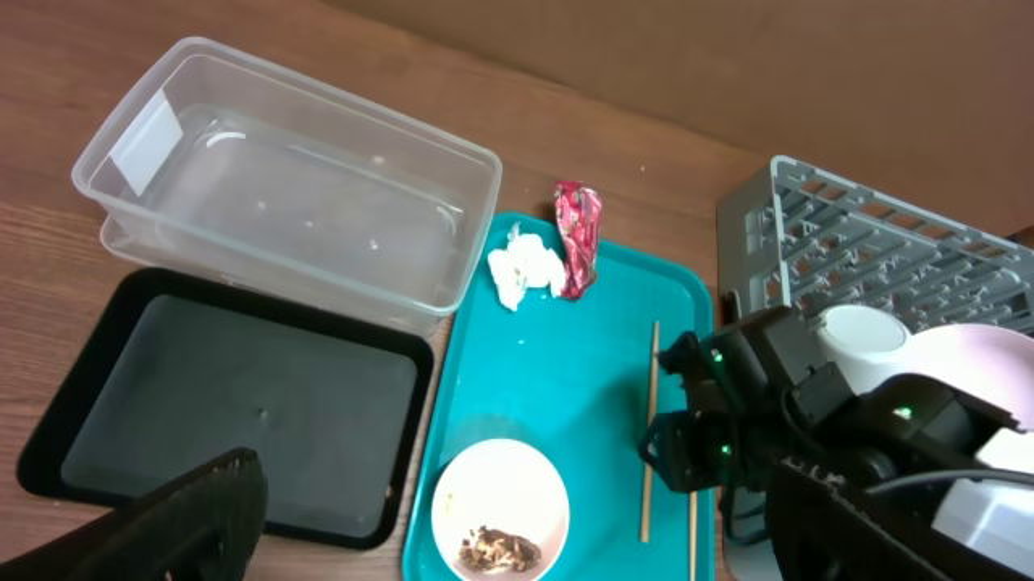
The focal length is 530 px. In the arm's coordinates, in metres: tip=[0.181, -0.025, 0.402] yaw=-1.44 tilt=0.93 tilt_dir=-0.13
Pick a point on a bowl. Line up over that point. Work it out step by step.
Bowl: at (501, 491)
Where the gripper would land: (359, 519)
Gap right in the picture ≈ 0.121 m
Gap up in the picture ≈ 0.025 m
Picture right, in the arm's axes = (cos(yaw), sin(yaw)) = (cos(-1.44), sin(-1.44)) = (0.130, -0.991)
Picture up, in the arm's axes = (-sin(yaw), cos(yaw)) = (0.991, 0.130)
Move = gap right · picture right + gap up · picture up = 0.121 · (0.130, -0.991) + 0.025 · (0.991, 0.130) = (0.041, -0.117) m
Target = tip + move = (0.181, -0.025) + (0.041, -0.117) = (0.222, -0.142) m
Distance to move = √(0.041² + (-0.117)²) = 0.124 m
Already lined up (within 0.02 m)? 0.124 ≥ 0.02, so no
